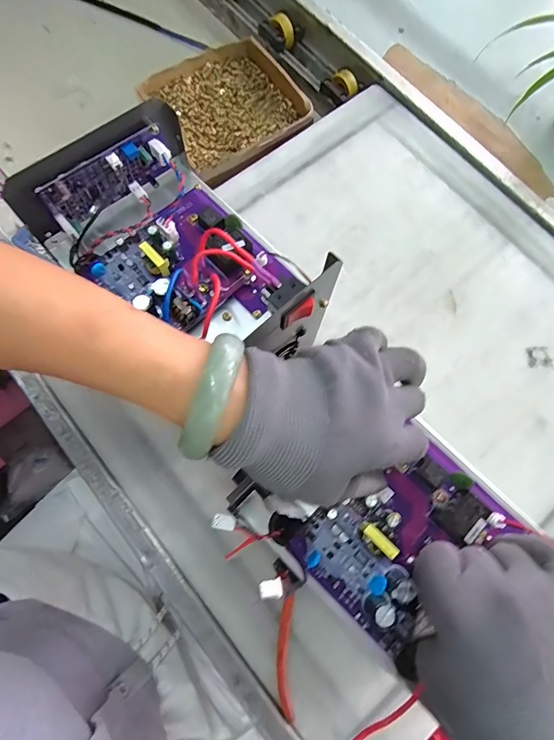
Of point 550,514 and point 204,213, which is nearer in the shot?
point 204,213

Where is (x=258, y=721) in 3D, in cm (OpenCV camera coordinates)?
(-1.6, 31.7, 37.3)

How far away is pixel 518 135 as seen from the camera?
57.0cm

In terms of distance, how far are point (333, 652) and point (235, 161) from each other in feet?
2.003

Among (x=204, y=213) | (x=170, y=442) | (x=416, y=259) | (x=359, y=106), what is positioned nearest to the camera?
(x=204, y=213)

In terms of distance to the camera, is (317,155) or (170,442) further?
(317,155)

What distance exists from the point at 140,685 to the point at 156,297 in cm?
35.5

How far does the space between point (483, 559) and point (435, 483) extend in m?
0.062

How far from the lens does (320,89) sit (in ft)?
2.049

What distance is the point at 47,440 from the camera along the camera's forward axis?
3.602 ft

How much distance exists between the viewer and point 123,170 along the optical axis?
33.9 centimetres

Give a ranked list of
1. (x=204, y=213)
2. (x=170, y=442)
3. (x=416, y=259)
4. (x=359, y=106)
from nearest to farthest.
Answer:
(x=204, y=213) → (x=170, y=442) → (x=416, y=259) → (x=359, y=106)

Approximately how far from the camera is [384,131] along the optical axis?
0.571m

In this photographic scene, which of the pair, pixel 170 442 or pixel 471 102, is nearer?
pixel 170 442

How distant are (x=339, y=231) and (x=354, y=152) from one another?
12.7 centimetres

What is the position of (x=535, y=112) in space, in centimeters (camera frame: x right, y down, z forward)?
(36.5, -36.2, 58.3)

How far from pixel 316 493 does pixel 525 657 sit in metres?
0.120

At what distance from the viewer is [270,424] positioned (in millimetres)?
206

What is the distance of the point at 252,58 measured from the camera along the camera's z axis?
2.101 ft

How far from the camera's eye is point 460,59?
608 mm

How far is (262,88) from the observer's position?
63.8 cm

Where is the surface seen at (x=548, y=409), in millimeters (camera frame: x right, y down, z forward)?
(312, 45, 475)
